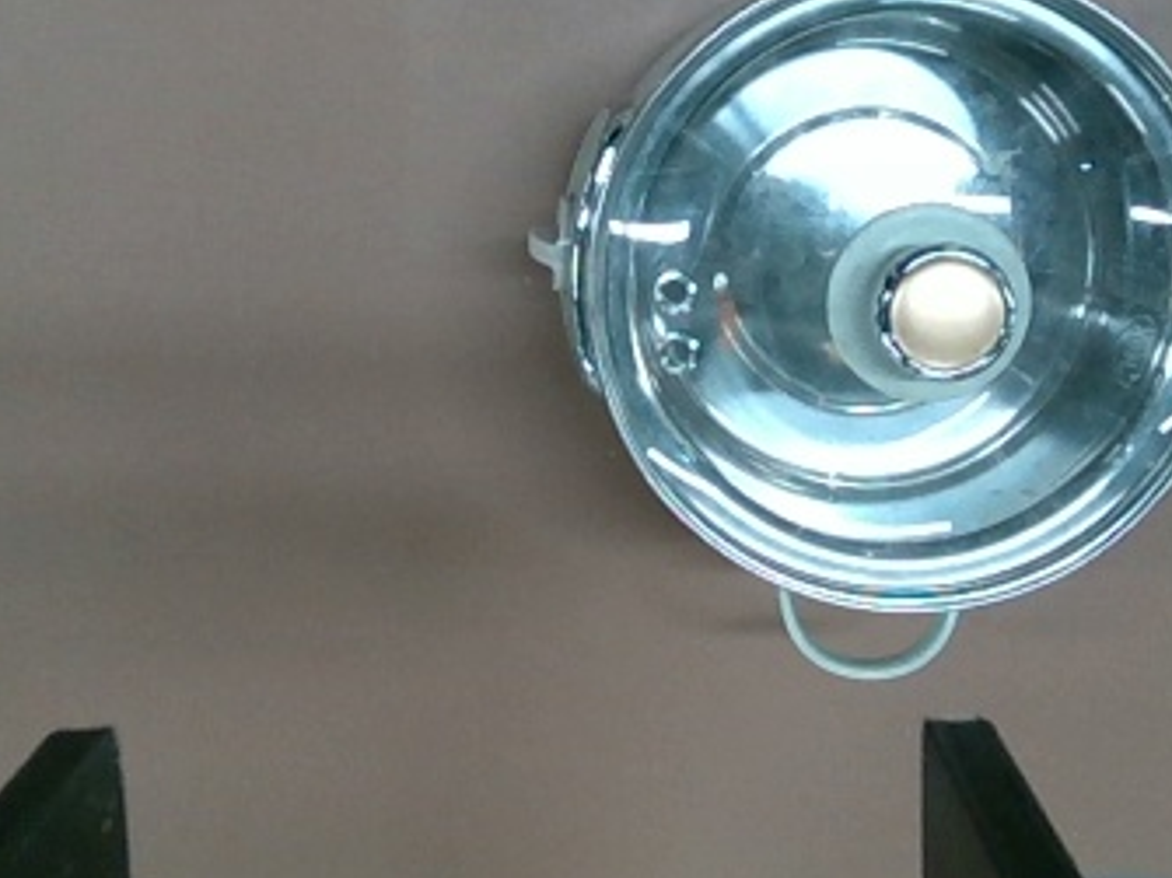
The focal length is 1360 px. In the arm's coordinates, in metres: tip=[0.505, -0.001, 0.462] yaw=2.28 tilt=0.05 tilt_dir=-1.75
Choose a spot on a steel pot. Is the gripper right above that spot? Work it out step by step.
Steel pot: at (918, 302)
Spot straight below the gripper: (603, 338)
Gap right in the picture ≈ 0.105 m
Gap up in the picture ≈ 0.021 m
Picture right, in the arm's axes = (cos(yaw), sin(yaw)) = (cos(2.28), sin(2.28)) = (-0.651, 0.759)
Picture up, in the arm's axes = (-sin(yaw), cos(yaw)) = (-0.759, -0.651)
Move = gap right × picture right + gap up × picture up = 0.105 × (-0.651, 0.759) + 0.021 × (-0.759, -0.651) = (-0.084, 0.066) m
Target = tip + move = (0.505, -0.001) + (-0.084, 0.066) = (0.421, 0.065) m
Length of the move = √((-0.084)² + 0.066²) = 0.107 m
Lined up (within 0.02 m)? 0.107 ≥ 0.02, so no
